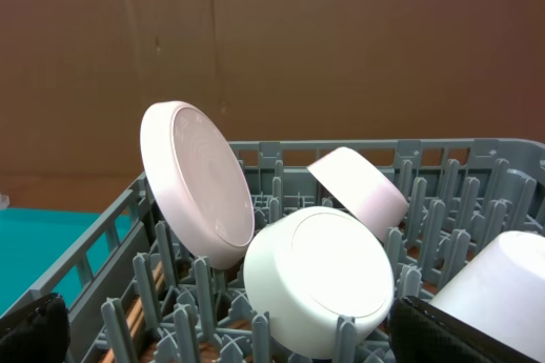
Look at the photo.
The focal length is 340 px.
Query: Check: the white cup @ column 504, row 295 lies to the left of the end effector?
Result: No
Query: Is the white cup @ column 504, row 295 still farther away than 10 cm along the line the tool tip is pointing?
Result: No
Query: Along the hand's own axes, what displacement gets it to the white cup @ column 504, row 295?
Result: Right 15.5 cm, down 6.3 cm, forward 7.8 cm
